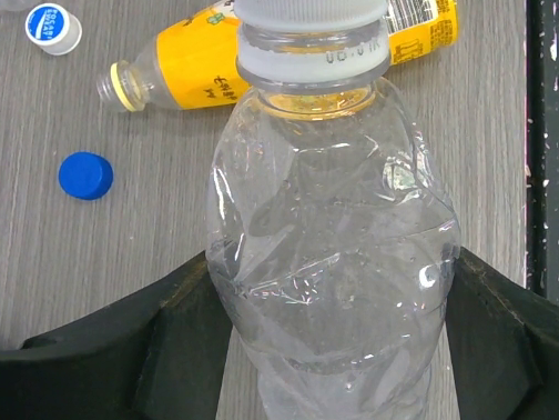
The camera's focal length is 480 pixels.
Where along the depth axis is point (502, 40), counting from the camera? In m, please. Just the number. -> 0.297
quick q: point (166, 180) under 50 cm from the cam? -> Yep
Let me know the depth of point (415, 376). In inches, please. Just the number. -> 5.0
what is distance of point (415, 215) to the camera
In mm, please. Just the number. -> 108
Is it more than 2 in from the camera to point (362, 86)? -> Yep
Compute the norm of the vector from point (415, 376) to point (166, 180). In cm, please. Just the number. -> 23.1
